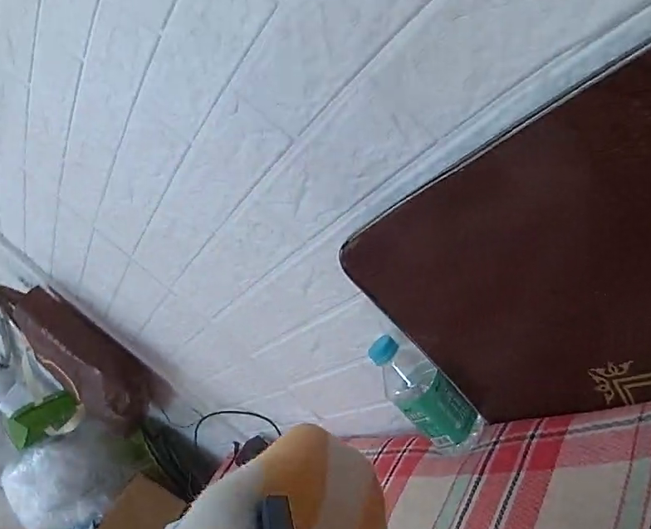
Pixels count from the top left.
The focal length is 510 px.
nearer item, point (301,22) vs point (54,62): Point (301,22).
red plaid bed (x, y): (621,510)
